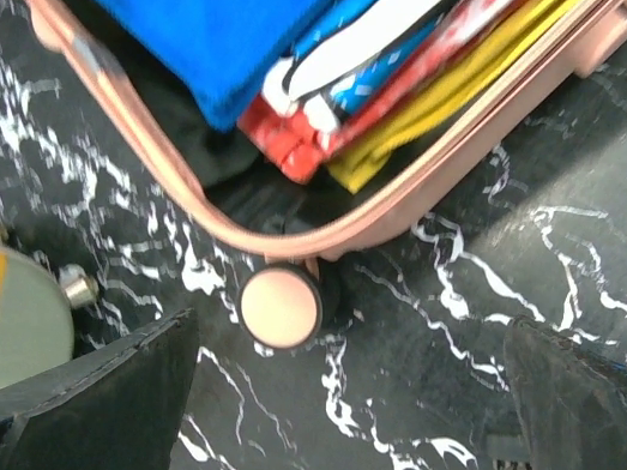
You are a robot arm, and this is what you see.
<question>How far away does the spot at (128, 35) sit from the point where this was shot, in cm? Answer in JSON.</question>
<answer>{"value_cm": 34.2}</answer>
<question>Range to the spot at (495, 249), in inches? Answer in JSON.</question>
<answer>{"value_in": 11.8}</answer>
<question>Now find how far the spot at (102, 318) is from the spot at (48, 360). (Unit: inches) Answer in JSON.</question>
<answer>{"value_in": 2.1}</answer>
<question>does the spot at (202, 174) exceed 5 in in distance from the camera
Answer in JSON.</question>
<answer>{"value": true}</answer>
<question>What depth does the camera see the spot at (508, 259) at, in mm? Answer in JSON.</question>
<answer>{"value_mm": 296}</answer>
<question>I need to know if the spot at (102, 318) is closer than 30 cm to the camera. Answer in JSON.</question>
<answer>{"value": false}</answer>
